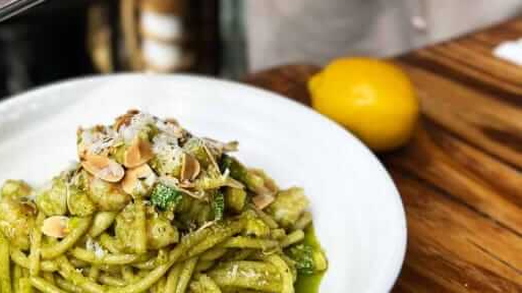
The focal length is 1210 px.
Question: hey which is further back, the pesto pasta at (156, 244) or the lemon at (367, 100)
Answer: Looks like the lemon.

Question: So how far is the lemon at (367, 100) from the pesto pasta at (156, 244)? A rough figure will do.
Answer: The distance is about 19 cm.

